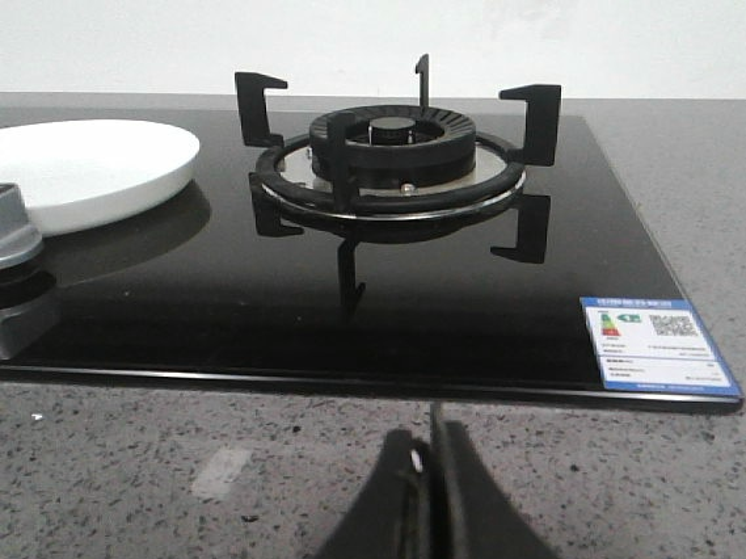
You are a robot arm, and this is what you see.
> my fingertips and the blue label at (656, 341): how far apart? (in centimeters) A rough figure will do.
17
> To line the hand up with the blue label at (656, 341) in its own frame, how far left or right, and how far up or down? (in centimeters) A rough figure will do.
right by 9, down by 3
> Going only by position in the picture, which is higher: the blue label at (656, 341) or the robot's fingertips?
the blue label at (656, 341)
